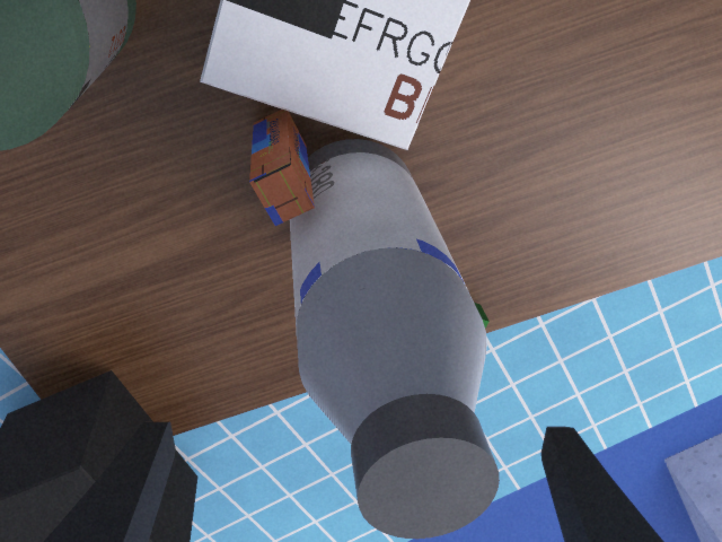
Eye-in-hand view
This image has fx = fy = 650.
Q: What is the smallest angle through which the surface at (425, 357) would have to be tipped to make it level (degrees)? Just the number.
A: 67
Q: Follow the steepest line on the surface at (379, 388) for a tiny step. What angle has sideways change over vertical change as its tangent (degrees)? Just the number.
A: 23
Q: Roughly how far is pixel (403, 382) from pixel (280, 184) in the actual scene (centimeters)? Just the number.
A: 7.7
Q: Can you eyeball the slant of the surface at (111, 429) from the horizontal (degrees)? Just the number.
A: 90
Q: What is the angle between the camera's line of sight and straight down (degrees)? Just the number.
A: 31
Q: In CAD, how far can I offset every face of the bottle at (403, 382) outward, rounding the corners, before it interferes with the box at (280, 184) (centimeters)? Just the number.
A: 0.4
